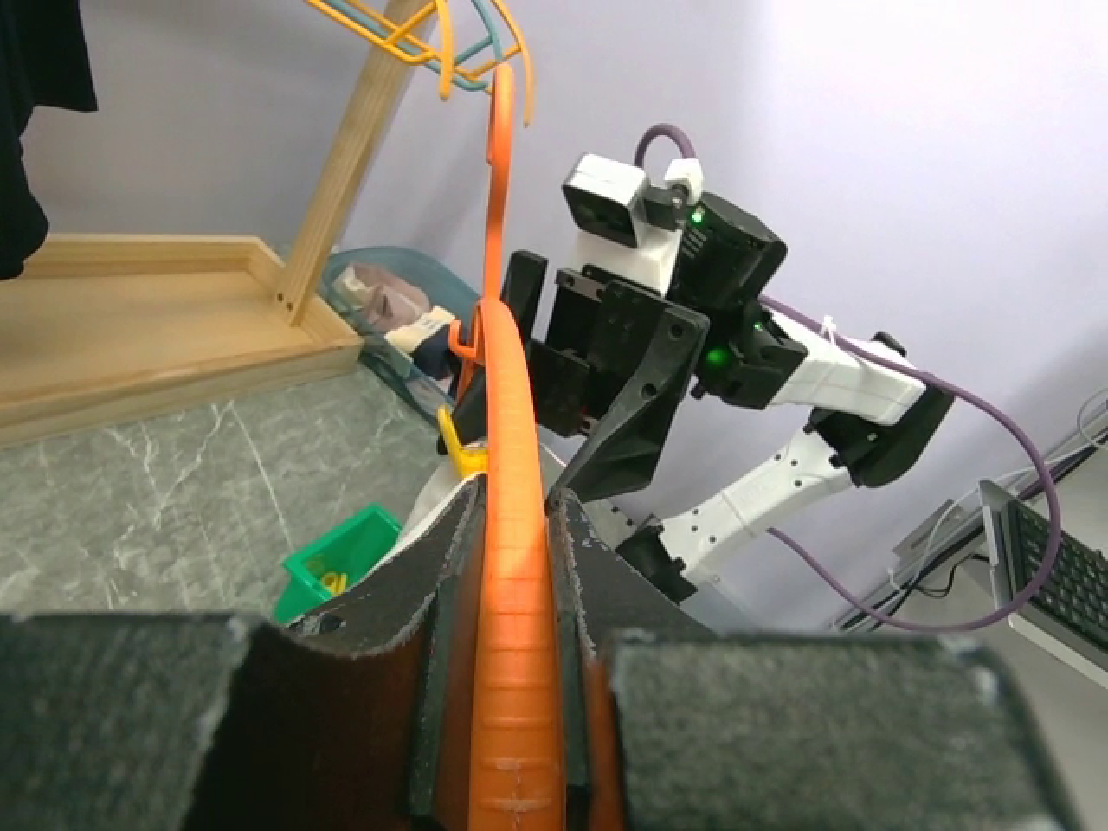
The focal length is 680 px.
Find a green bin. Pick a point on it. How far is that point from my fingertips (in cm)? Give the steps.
Where the fingertips would meet: at (524, 500), depth ≈ 14.9 cm
Green bin: at (352, 546), depth ≈ 62.8 cm
Forward = object depth − fingertip depth = 62.8 − 14.9 = 47.9 cm
Right of the fingertips ≈ -17.9 cm
Down from the fingertips ≈ 10.0 cm
Straight-line distance = √(forward² + right² + down²) = √(47.9² + (-17.9)² + 10.0²) = 52.1 cm
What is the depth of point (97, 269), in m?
0.770
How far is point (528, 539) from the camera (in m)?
0.119
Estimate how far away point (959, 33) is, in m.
0.742
